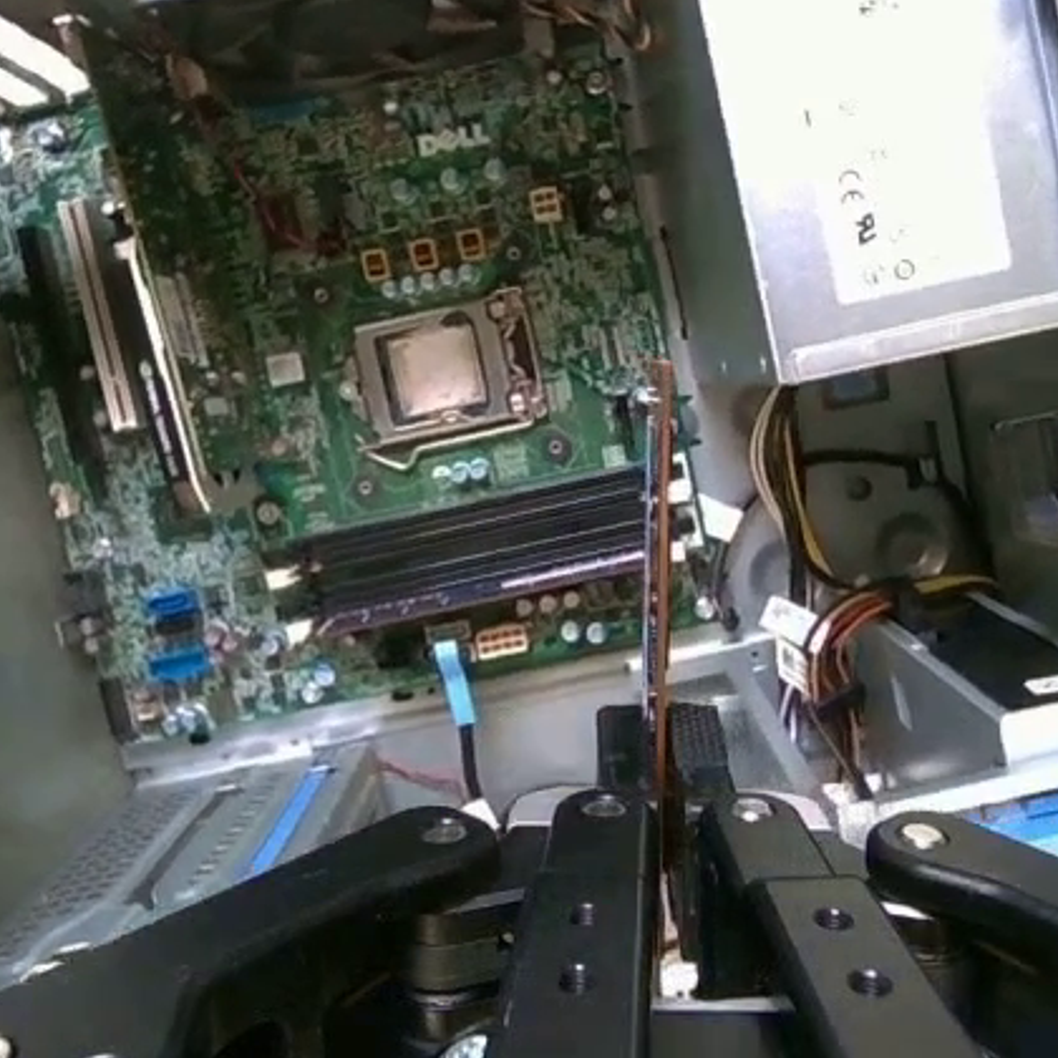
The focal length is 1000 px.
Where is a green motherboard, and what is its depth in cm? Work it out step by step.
Pixel: (394, 290)
Edges: (30, 409), (656, 275)
Size in pixels = sqrt((656 - 30)^2 + (409 - 275)^2) = 640 px
Real size: about 24.6 cm
Depth = focal length * real size / size in pixels = 1000 * 24.6 / 640 = 38.4 cm
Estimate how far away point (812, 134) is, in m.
0.236
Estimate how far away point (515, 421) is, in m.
0.382
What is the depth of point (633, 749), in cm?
15.0
